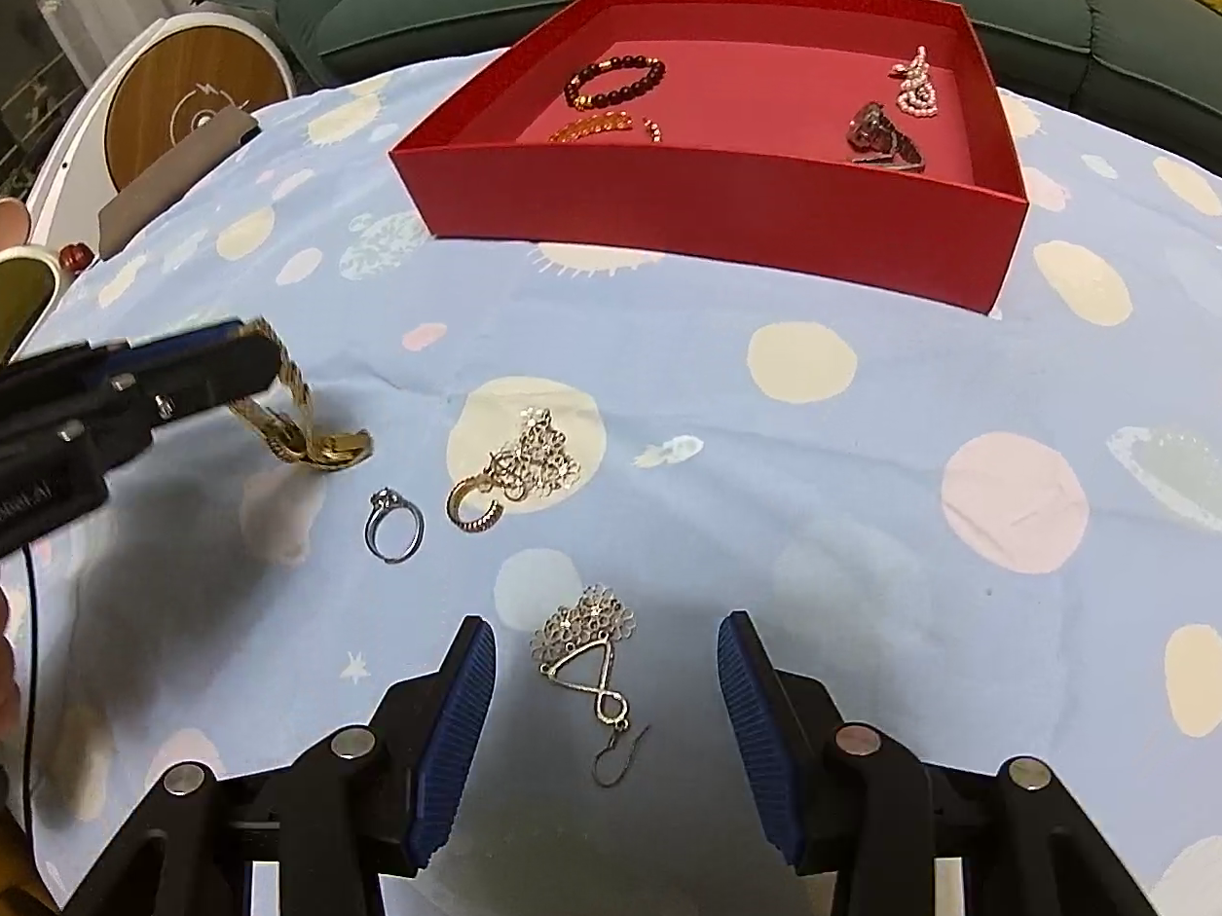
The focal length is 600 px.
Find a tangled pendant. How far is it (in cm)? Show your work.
Location: (521, 466)
Endpoints: (447, 501), (564, 439)
Size in the image = √((564 - 447)² + (501 - 439)²) = 132 px
Real size ≈ 4.1 cm
Distance = focal length × real size / size in the image = 600 × 4.1 / 132 = 18.6 cm
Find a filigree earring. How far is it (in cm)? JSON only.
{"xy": [589, 651], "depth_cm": 14.8}
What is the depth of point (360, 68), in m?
0.977
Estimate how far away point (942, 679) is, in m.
0.123
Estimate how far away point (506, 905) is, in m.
0.117
